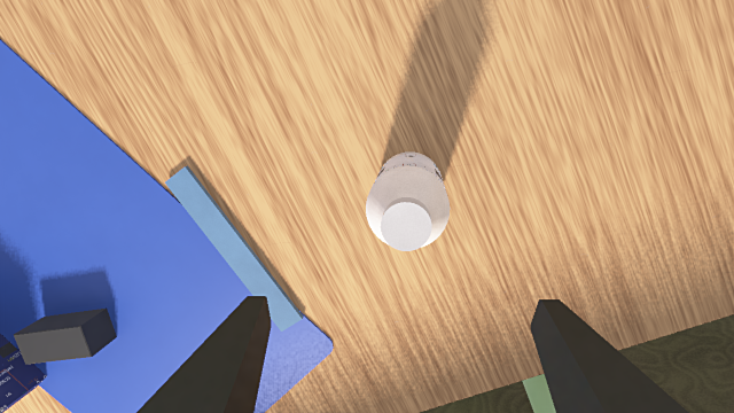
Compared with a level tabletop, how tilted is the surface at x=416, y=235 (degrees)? 0
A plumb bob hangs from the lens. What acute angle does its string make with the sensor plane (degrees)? 74
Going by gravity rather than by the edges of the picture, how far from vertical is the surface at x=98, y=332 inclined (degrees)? 0
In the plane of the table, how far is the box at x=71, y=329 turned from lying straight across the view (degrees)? 11
